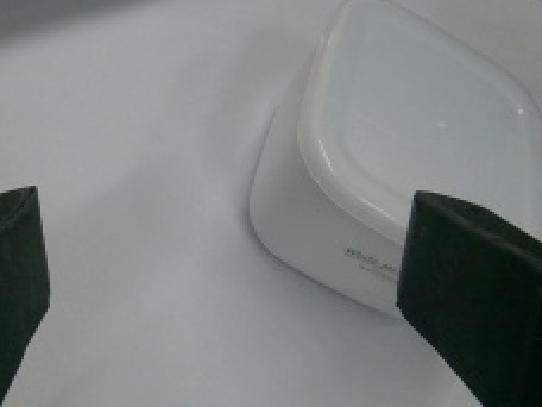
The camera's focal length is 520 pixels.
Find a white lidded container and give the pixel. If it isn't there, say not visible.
(x=410, y=129)
